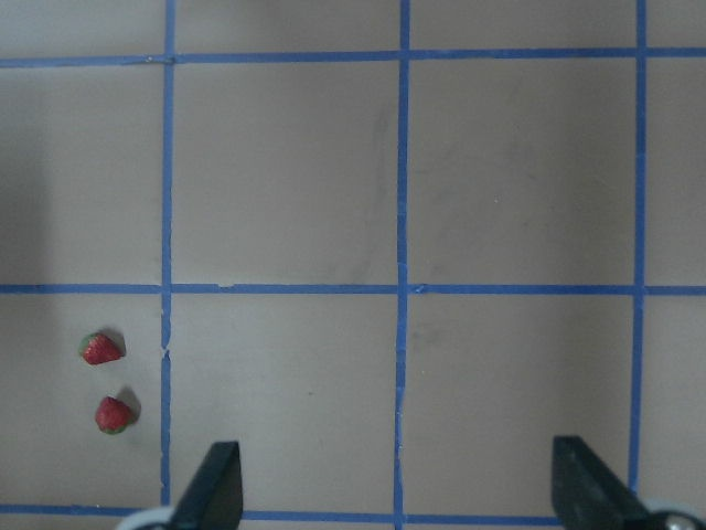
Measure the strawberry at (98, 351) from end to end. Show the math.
True size ≈ 3.3 cm
Opposite edges: (85, 337), (108, 361)
Apparent size = sqrt((108 - 85)^2 + (361 - 337)^2) = 33 px
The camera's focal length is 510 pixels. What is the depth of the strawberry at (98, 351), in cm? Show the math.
Distance = focal length * true size / apparent size = 510 * 3.3 / 33 = 51.0 cm
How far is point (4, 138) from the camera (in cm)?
53.1
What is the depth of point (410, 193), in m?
0.517
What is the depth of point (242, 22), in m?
0.518
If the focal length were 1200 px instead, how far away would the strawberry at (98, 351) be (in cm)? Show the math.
Distance = focal length * true size / apparent size = 1200 * 3.3 / 33 = 120.0 cm
